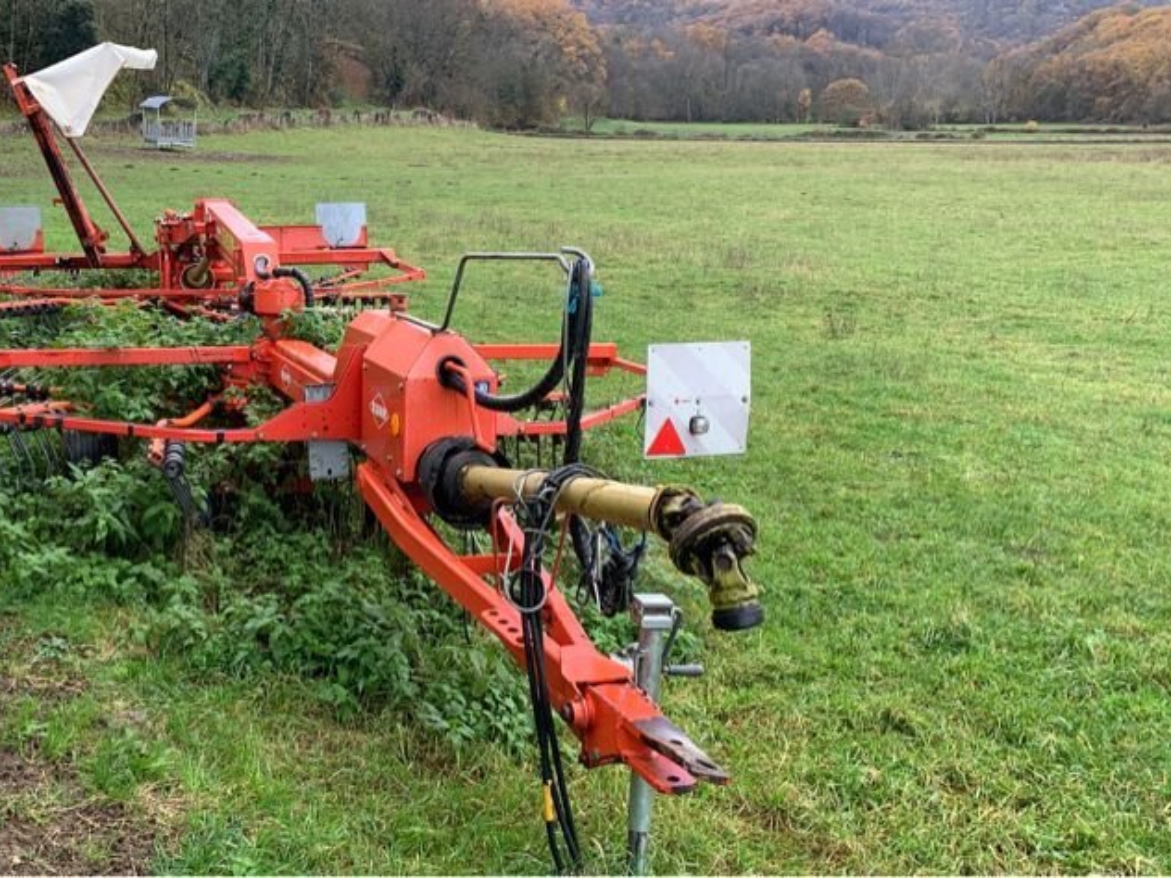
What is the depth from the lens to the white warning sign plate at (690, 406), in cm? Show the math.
Edges: (695, 342), (695, 457)
Real size across the view ~ 29.6 cm
Size in pixels = 457 - 342 = 115 px
Focal length ~ 1290 px
Distance = focal length * real size / size in pixels = 1290 * 29.6 / 115 = 332.0 cm
